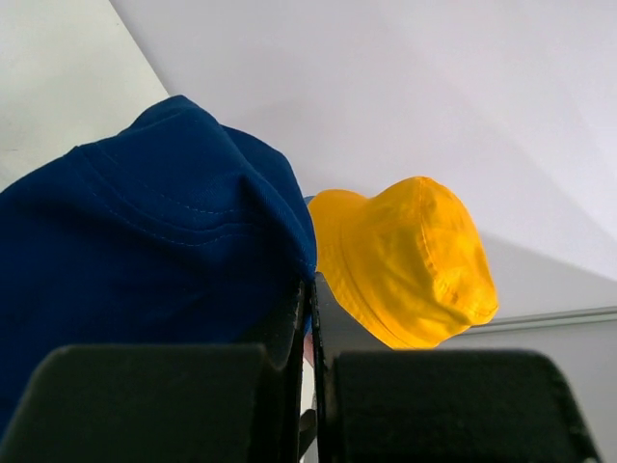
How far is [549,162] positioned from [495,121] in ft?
0.486

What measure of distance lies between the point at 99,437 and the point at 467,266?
14.10 inches

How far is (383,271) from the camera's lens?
354mm

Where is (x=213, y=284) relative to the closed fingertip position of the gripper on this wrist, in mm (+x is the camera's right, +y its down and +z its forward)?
(-37, 2, 1)

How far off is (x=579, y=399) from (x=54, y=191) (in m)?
1.094

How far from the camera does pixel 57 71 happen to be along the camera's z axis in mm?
502

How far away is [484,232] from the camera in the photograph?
2.787ft

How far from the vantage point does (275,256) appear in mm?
154

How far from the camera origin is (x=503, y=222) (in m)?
0.824

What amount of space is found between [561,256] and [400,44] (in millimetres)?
620

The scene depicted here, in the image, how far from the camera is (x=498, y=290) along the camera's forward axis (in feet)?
3.179

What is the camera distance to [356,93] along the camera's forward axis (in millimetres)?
670

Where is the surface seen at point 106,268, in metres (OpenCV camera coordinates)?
(-0.080, 0.013, 0.145)

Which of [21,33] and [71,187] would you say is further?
[21,33]

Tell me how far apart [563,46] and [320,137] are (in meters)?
0.420

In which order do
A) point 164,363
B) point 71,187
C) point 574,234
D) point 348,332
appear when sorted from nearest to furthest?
point 164,363, point 348,332, point 71,187, point 574,234

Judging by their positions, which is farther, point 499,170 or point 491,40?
point 499,170

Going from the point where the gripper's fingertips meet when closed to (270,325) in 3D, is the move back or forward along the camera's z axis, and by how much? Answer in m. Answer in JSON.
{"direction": "back", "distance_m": 0.057}

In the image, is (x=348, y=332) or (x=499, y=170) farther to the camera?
(x=499, y=170)

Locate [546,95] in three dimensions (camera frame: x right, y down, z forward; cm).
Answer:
(39.8, -23.7, 63.3)

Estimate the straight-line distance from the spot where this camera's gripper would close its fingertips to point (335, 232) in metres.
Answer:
0.244

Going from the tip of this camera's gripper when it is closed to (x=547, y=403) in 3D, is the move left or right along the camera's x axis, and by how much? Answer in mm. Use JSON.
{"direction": "right", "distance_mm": 21}

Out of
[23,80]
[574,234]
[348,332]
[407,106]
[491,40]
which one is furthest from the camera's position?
[574,234]

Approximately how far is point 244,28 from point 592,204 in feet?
2.478

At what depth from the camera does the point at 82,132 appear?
0.519m

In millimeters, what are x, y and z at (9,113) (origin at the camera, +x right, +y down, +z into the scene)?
(-352, -141, 434)

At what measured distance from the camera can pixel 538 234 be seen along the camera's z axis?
0.834 meters
